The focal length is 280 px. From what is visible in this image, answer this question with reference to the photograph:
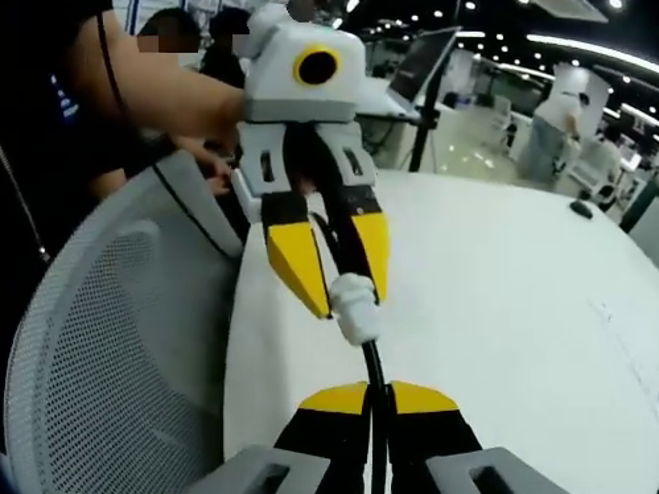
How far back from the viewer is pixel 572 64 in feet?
10.52

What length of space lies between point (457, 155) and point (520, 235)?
353.5 cm

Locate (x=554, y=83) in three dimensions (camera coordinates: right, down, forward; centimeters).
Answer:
(473.6, -365.8, 383.3)

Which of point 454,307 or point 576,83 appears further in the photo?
point 576,83

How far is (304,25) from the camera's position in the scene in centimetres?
13.4

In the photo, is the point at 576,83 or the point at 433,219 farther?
the point at 576,83

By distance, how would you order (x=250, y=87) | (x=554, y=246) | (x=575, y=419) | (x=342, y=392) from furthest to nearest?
(x=554, y=246) > (x=575, y=419) > (x=250, y=87) > (x=342, y=392)

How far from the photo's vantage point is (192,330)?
0.861 feet

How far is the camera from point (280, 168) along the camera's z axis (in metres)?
0.16

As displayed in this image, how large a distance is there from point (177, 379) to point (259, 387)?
0.08 meters

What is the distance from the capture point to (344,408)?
0.266 ft

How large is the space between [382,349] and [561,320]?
297 millimetres

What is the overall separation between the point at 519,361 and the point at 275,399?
282 millimetres

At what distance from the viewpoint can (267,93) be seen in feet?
0.50

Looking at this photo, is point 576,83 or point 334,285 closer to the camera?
point 334,285

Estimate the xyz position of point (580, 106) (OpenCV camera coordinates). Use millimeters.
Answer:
(3028, -1800, 2072)

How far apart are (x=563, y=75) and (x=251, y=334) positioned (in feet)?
23.13

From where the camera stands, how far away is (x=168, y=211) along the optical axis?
28.3cm

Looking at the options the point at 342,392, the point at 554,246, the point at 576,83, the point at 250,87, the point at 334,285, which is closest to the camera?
the point at 342,392

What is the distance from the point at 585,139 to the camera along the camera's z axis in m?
1.96

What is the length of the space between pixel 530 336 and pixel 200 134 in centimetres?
46.8

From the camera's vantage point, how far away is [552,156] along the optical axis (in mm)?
2652

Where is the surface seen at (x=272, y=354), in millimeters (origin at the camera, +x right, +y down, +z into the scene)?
(-61, 110, 270)
